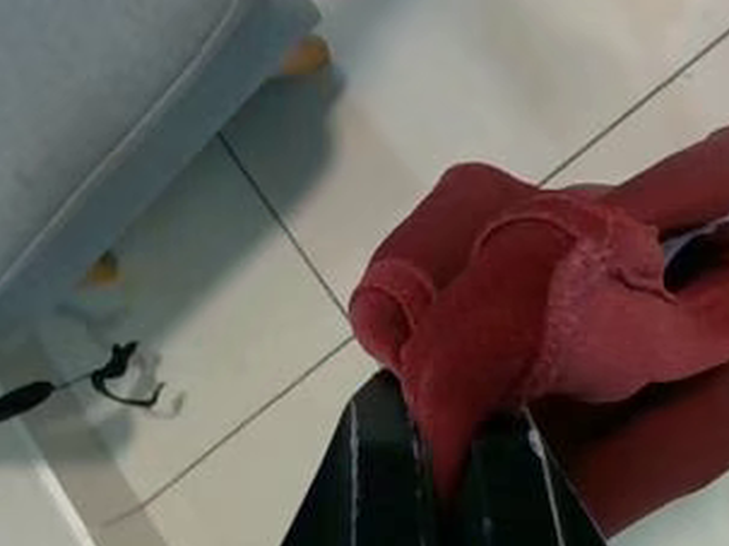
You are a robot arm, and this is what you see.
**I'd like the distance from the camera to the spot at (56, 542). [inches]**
41 in or so.

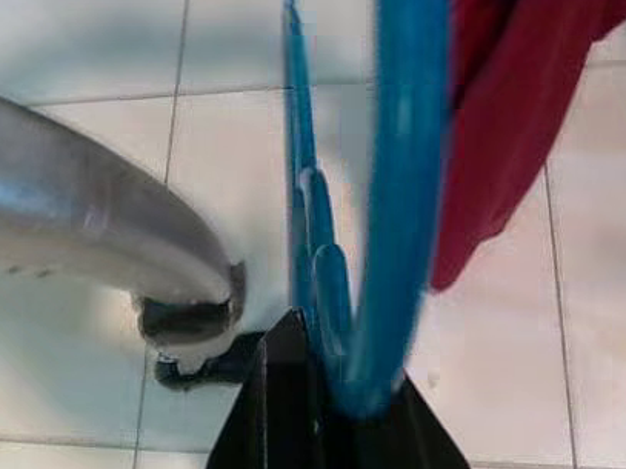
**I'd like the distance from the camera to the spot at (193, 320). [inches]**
21 in or so.

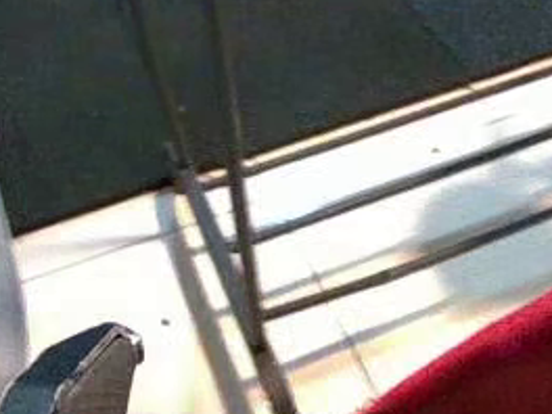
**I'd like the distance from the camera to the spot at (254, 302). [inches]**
35 in or so.

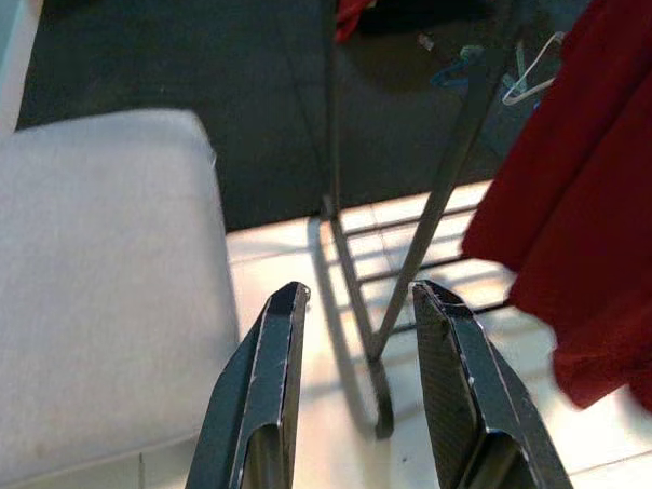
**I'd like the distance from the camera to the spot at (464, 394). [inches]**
3 in or so.

